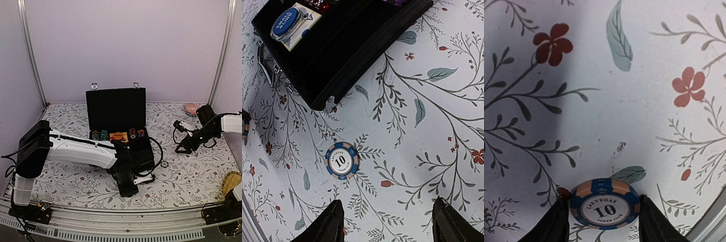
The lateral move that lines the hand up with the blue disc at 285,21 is 14.4 centimetres to the left.
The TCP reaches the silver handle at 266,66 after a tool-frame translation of 20.3 centimetres to the left, 7.1 centimetres up and 18.9 centimetres forward.
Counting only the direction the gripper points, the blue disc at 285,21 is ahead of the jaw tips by 16.9 centimetres.
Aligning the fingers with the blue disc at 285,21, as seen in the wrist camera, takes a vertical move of 13.4 centimetres up.
